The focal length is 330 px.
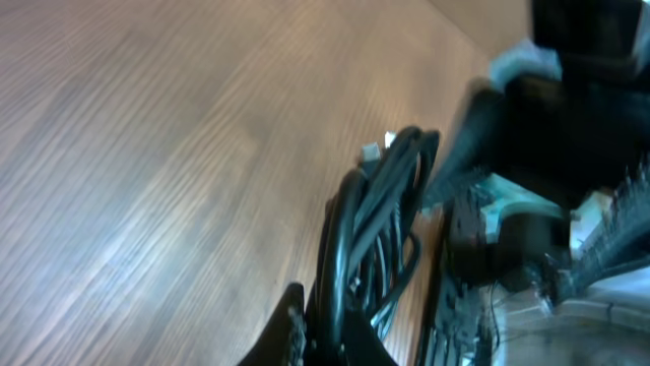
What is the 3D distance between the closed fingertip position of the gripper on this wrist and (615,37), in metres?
0.16

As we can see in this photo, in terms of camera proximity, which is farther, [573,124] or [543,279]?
[543,279]

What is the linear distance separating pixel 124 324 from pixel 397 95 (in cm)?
49.2

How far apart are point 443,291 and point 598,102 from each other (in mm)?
331

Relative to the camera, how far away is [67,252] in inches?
11.12

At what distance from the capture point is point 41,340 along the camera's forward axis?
10.12 inches

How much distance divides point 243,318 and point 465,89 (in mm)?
601

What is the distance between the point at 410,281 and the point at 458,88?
1.364ft

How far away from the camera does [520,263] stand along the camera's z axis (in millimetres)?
340

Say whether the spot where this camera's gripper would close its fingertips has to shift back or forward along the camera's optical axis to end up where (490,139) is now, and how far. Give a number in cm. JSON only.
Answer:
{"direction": "forward", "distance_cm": 9.4}

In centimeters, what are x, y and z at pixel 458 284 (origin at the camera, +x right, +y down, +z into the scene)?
(17.8, 13.5, 44.1)

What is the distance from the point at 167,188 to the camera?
1.111ft

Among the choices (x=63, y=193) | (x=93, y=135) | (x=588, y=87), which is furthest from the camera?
(x=93, y=135)

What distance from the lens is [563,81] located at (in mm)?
168

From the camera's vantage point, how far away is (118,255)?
0.30 metres

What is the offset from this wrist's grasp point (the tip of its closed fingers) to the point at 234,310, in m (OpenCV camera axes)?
(-0.091, 0.093, 0.234)

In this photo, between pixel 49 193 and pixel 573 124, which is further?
pixel 49 193

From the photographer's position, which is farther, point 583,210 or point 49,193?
point 49,193

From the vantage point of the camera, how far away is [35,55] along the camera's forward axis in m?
0.32

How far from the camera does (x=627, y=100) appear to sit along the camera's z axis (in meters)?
0.15

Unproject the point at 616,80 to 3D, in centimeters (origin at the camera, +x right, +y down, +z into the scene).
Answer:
(13.6, -4.8, 15.3)

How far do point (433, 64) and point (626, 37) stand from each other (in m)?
0.55

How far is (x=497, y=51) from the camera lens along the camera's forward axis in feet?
2.51

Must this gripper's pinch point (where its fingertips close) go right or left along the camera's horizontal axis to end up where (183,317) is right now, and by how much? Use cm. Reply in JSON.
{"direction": "left", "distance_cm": 13.3}

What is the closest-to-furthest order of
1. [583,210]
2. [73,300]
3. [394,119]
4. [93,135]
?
[583,210] → [73,300] → [93,135] → [394,119]

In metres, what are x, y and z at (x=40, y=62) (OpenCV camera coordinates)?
(-0.282, -0.119, 0.322)

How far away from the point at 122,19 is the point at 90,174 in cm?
19.3
